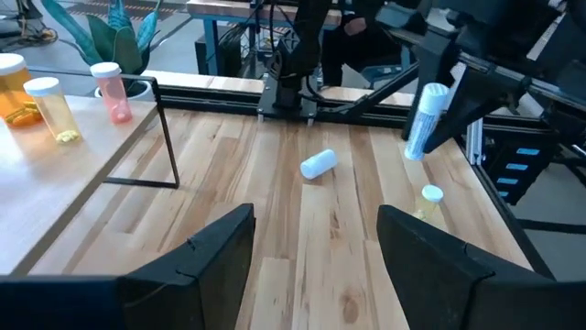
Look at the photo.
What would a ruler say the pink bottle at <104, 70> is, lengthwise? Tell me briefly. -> 65 mm, roughly.
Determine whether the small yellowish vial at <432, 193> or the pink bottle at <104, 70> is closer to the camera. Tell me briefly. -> The pink bottle is the nearer one.
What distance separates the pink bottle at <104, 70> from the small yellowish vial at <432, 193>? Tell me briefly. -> The distance is about 426 mm.
